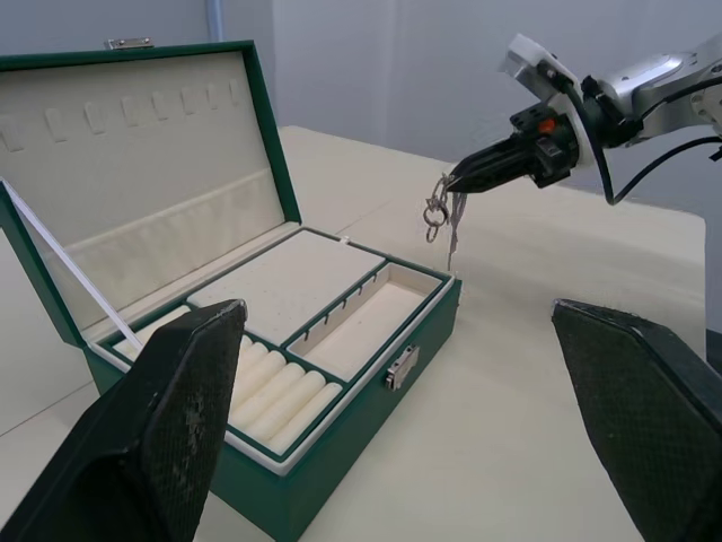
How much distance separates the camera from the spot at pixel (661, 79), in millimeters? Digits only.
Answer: 321
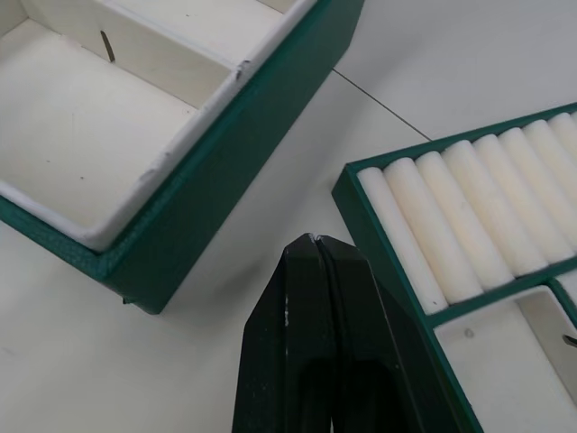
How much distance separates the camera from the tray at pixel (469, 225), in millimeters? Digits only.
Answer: 133
